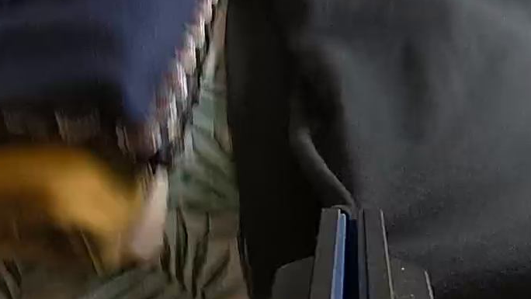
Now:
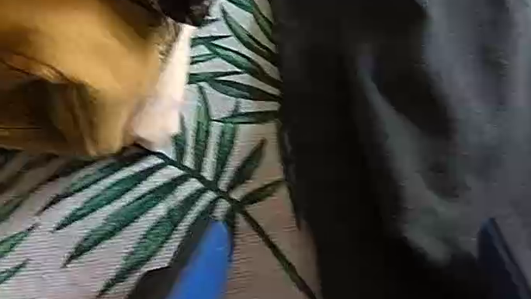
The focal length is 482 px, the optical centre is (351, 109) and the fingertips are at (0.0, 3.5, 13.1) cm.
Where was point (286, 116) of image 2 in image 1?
[244, 230]
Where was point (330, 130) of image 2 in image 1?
[281, 235]
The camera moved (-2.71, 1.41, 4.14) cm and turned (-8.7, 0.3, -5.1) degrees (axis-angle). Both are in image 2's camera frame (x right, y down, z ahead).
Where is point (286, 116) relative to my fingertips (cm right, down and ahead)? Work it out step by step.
Same point in image 1: (244, 230)
Lens distortion: too large to triangulate
Estimated depth ≈ 15.4 cm
Right of the camera = (x − centre x) × depth / focal length = (286 − 351) × 15.4 / 482 = -2.1 cm
Down from the camera = (y − centre y) × depth / focal length = (116 − 109) × 15.4 / 482 = 0.2 cm
From the fingertips = (right, down, depth) − fingertips = (-2.1, 0.2, 15.4) − (0.0, 3.5, 13.1) = (-2.1, -3.3, 2.3) cm
Would closing now pinch that exact spot? no
